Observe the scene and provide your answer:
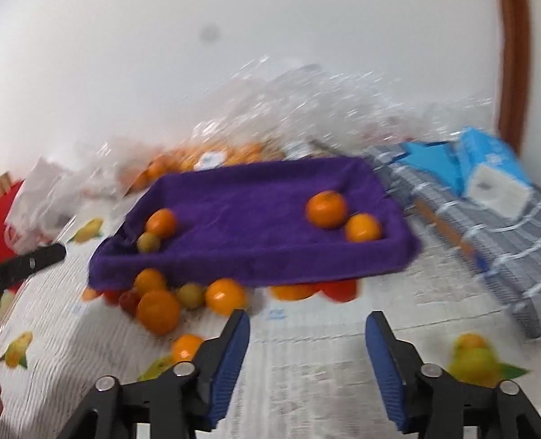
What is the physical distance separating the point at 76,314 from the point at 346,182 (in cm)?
38.5

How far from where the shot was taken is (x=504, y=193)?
24.5 centimetres

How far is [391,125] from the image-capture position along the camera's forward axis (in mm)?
453

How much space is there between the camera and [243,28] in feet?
1.459

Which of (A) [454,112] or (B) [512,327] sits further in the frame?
(A) [454,112]

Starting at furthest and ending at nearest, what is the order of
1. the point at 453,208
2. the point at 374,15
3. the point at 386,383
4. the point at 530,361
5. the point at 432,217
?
the point at 374,15, the point at 432,217, the point at 453,208, the point at 530,361, the point at 386,383

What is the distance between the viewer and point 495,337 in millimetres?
156

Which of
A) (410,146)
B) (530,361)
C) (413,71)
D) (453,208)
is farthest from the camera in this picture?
(413,71)

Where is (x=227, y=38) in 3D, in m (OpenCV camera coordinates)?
(-0.095, -0.358, 0.457)

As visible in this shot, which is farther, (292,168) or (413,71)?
(413,71)

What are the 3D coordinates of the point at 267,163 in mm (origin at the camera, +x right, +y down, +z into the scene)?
(-5, -84, 409)

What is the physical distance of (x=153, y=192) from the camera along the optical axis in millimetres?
400

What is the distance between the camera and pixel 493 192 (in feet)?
0.830

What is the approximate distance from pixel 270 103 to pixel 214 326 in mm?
417

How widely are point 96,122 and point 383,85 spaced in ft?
2.164

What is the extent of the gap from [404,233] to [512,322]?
0.450ft

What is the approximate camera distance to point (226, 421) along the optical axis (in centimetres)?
15.0

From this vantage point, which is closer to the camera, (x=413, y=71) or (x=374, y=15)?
(x=374, y=15)

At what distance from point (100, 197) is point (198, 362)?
54.5cm

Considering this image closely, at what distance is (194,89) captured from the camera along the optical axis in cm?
51.5

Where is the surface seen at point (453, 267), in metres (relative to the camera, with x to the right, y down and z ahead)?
(0.183, 0.045, 0.230)

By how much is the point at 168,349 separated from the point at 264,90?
467 mm

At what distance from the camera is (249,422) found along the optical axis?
5.82 inches
